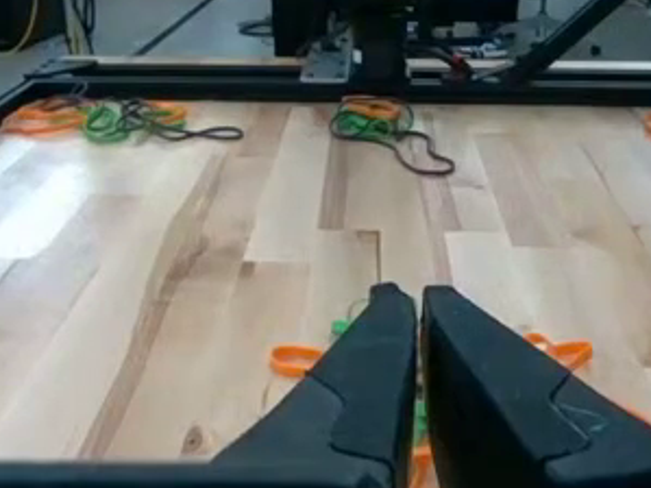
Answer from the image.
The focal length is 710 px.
Input: does the spot at (207, 229) exceed 40cm in distance from the camera
Return JSON.
Output: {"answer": true}
Input: Guess how far the spot at (329, 184) is from the lens. (in cm) Return JSON.
Output: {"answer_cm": 55.4}
Input: Checking: how far is the spot at (29, 51) from my camera right now? (in cm) Return JSON.
Output: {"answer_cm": 391.3}
Input: What's the depth of the spot at (251, 214) in this frame? (in cm) Return JSON.
Output: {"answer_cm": 51.0}
Input: I need the depth offset of the spot at (369, 229) relative to the spot at (419, 486), please. (in cm) Return JSON.
Output: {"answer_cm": 19.3}
Input: What distance is the spot at (408, 153) from the camera at? (in cm) Return JSON.
Output: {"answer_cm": 60.7}
